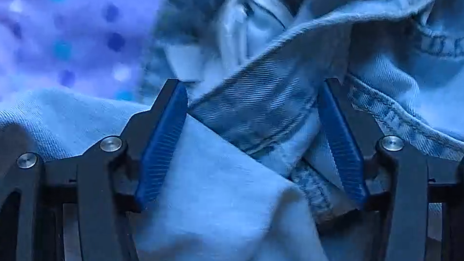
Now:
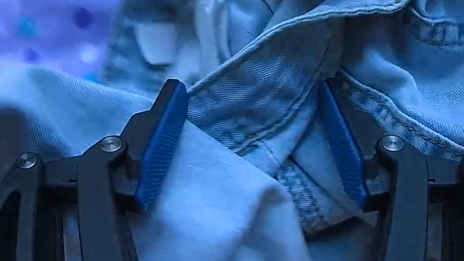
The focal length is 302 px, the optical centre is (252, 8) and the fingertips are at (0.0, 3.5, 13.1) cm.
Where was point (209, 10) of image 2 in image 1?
[229, 28]
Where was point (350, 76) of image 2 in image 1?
[359, 80]
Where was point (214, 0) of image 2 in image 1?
[233, 20]
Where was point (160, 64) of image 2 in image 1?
[189, 81]
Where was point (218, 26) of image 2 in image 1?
[237, 42]
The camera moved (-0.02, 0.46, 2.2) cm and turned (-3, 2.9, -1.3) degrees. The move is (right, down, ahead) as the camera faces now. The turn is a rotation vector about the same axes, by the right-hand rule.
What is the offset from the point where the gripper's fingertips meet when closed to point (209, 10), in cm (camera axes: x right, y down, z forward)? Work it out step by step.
Same point in image 1: (229, 28)
Lens distortion: small
Without the rotation = (229, 28) rotated by (3, -2.9, 1.3) degrees = (213, 12)
Parallax in x = 213 - 209 = 4 px, too small to triangulate
Depth by eye ~ 11.2 cm
Right of the camera = (x - centre x) * depth / focal length = (209 - 252) * 11.2 / 302 = -1.6 cm
Down from the camera = (y - centre y) * depth / focal length = (10 - 8) * 11.2 / 302 = 0.1 cm
Offset = (right, down, depth) - fingertips = (-1.6, 0.1, 11.2) - (0.0, 3.5, 13.1) = (-1.6, -3.4, -1.9) cm
Between the fingers? no
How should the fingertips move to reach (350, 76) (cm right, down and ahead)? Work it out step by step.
Same point in image 1: (359, 80)
Lens distortion: too large to triangulate
Depth by eye ~ 11.2 cm
Right of the camera ~ 3.8 cm
Down from the camera ~ 2.6 cm
Offset = (right, down, depth) - fingertips = (3.8, 2.6, 11.2) - (0.0, 3.5, 13.1) = (3.8, -0.9, -1.9) cm
Between the fingers? maybe
